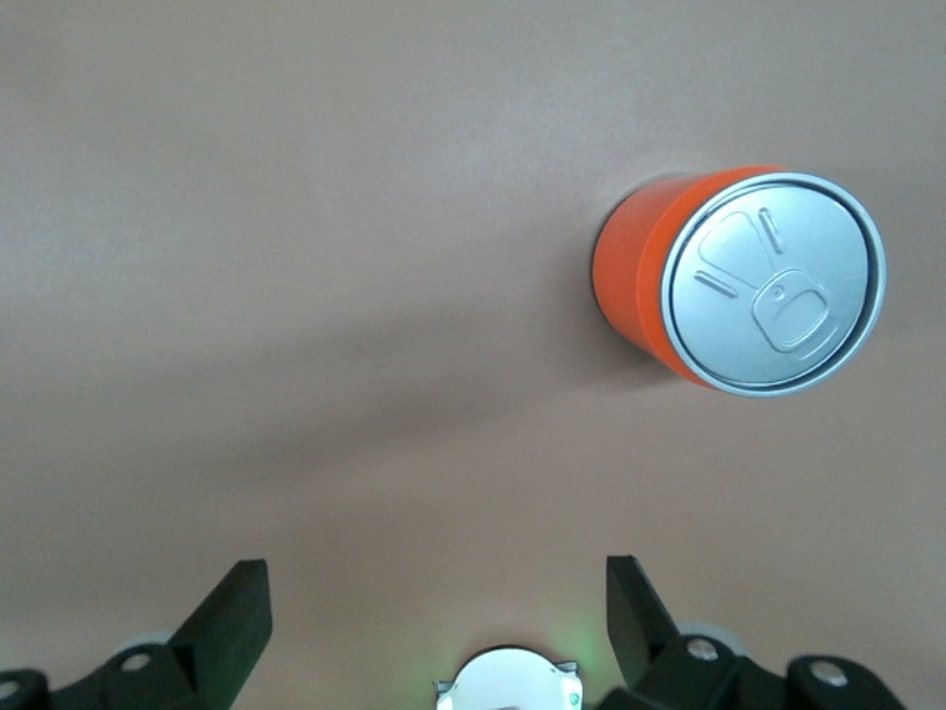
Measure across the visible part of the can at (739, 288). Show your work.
Physical span ~ 16.7 cm
Endpoints: (739, 167), (739, 394)
Span in the image = 394 - 167 = 227 px
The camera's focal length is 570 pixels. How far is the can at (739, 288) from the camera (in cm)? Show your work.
Distance = focal length * physical span / span in the image = 570 * 16.7 / 227 = 41.9 cm
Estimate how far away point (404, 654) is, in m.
0.727
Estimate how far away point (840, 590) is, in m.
0.709
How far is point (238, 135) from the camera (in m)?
0.575
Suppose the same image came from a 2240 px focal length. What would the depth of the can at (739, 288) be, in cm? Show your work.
Distance = focal length * physical span / span in the image = 2240 * 16.7 / 227 = 164.8 cm
